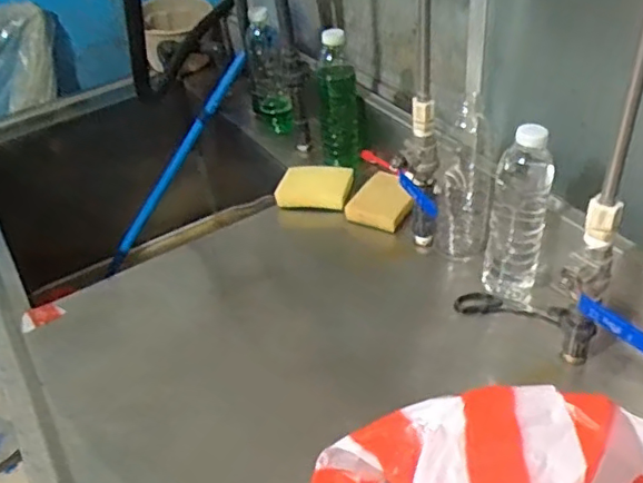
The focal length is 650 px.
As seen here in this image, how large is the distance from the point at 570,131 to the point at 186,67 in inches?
31.38

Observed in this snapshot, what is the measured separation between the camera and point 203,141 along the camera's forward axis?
4.799ft

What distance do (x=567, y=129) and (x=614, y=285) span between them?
0.710ft

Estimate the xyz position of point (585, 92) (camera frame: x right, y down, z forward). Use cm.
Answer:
(30.6, -17.2, 75.8)

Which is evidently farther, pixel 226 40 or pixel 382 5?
pixel 226 40

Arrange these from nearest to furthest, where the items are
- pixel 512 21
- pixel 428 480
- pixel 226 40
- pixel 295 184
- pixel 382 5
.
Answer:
pixel 428 480 < pixel 512 21 < pixel 295 184 < pixel 382 5 < pixel 226 40

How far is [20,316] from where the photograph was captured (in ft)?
2.772

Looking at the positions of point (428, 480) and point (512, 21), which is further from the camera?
point (512, 21)

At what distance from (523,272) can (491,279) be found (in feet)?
0.135

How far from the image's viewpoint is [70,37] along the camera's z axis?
56.61 inches

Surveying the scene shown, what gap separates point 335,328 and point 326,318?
20 mm

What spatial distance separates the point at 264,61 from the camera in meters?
1.103

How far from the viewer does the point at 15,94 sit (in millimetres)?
1372

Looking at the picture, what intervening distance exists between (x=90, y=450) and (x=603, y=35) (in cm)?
71.1

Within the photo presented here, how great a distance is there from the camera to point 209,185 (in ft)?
5.177

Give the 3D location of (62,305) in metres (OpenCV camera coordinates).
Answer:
(-0.328, 0.081, 0.829)

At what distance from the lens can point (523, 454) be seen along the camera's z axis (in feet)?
1.070

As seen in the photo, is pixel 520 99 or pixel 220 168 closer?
pixel 520 99

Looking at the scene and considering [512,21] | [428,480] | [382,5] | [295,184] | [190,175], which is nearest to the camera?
[428,480]

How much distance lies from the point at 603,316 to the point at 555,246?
0.196m

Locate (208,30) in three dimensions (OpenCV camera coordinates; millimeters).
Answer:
(-221, -413, 1282)

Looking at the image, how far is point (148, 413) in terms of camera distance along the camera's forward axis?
0.755 meters

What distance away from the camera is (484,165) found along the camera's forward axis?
0.807m
